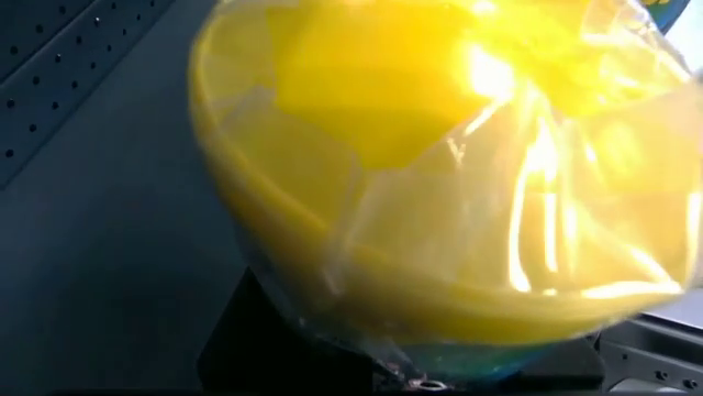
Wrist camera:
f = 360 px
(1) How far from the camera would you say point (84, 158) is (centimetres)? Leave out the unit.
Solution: 27.5
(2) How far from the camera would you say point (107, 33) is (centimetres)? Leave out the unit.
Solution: 32.0
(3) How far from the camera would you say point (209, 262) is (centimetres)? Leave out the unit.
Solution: 24.2
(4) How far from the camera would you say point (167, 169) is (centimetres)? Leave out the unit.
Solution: 27.6
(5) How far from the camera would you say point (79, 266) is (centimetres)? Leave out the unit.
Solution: 23.2
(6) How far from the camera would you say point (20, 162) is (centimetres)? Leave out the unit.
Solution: 26.3
